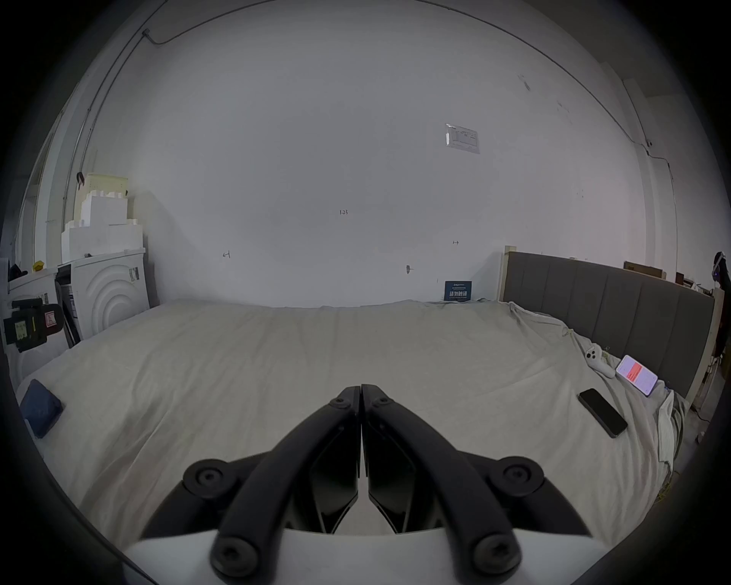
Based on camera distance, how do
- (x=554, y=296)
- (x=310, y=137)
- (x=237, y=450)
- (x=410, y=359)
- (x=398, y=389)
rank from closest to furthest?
(x=237, y=450) → (x=398, y=389) → (x=410, y=359) → (x=554, y=296) → (x=310, y=137)

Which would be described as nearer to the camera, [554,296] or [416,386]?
[416,386]

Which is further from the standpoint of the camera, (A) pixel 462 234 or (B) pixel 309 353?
(A) pixel 462 234

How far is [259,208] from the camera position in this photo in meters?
0.960

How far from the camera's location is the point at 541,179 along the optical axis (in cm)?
104.9

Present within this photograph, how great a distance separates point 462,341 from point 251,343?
2.161ft

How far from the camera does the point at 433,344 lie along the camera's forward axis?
0.622 metres

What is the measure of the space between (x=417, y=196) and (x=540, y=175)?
40.04 inches

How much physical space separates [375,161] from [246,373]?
1056mm

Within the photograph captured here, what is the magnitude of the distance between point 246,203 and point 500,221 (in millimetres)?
1425

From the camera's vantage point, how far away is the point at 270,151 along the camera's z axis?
89.2cm

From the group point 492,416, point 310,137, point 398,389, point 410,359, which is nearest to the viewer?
point 492,416

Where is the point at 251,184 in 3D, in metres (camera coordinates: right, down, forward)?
(-0.588, -0.557, 0.924)

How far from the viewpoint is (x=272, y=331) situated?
0.700m

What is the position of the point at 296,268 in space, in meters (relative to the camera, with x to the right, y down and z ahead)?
(-0.347, -0.126, 1.047)

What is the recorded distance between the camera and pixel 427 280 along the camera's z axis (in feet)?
3.703

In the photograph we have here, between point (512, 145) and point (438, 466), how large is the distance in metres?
1.674

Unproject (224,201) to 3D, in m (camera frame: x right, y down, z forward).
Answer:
(-0.751, -0.489, 0.925)

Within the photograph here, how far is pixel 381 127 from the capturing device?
922 millimetres

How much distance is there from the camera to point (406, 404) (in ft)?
1.255

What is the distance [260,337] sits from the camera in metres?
0.645

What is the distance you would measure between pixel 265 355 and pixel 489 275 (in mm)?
1219

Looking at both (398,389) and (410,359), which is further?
(410,359)
